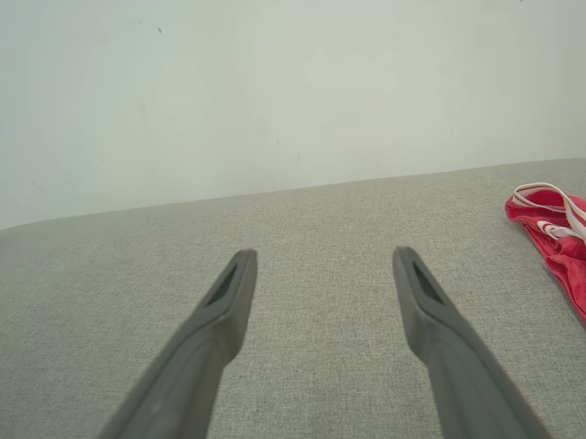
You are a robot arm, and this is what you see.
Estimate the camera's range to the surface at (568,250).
Estimated at 8.7 inches.
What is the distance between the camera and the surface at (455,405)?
Roughly 2.4 inches.
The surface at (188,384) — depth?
Around 2.6 inches.
